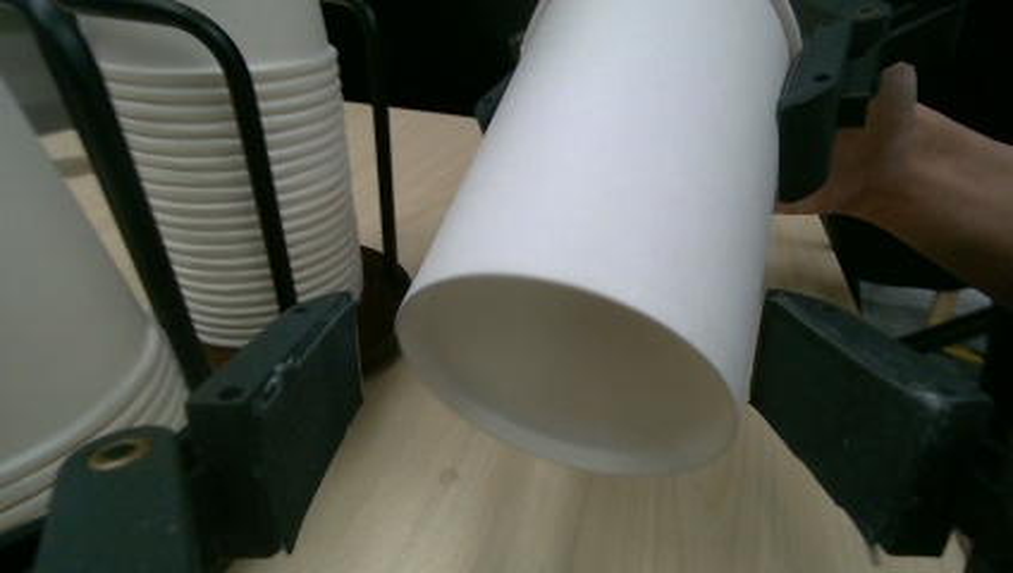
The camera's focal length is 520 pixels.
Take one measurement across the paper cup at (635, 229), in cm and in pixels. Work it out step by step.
Physical span ≈ 4.9 cm
Edges: (453, 206), (763, 246)
Span in pixels = √((763 − 453)² + (246 − 206)²) = 313 px
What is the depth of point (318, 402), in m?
0.08
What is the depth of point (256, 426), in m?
0.06
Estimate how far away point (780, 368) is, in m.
0.09
